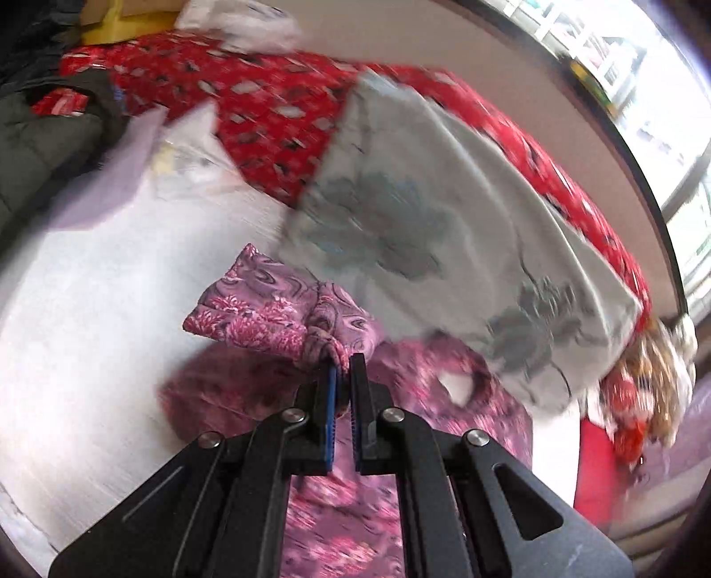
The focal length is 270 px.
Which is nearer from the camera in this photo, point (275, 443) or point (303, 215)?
point (275, 443)

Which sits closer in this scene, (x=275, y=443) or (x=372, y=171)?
(x=275, y=443)

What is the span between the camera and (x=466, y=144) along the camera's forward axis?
0.253m

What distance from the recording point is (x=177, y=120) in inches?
14.11

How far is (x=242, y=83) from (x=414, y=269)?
1.300 feet

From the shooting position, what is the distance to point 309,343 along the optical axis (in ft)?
0.408

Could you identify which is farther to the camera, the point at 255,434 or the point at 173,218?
the point at 173,218

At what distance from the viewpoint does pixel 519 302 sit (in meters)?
0.290

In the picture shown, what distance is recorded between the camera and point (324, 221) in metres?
0.289

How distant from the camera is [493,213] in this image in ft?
0.862

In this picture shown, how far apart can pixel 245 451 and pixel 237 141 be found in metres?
0.454

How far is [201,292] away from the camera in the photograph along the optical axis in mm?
260

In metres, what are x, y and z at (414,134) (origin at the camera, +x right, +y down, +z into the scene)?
(0.076, -0.172, 0.257)

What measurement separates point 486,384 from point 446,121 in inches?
13.35

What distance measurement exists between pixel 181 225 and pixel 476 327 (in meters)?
0.401

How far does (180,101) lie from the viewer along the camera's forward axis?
13.48 inches

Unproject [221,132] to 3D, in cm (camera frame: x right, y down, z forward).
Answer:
(-20.7, -26.8, 36.8)

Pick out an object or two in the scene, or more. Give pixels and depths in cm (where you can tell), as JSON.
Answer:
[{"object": "red patterned blanket", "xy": [276, 115], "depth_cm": 34.7}, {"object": "dark jacket", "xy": [39, 146]}]
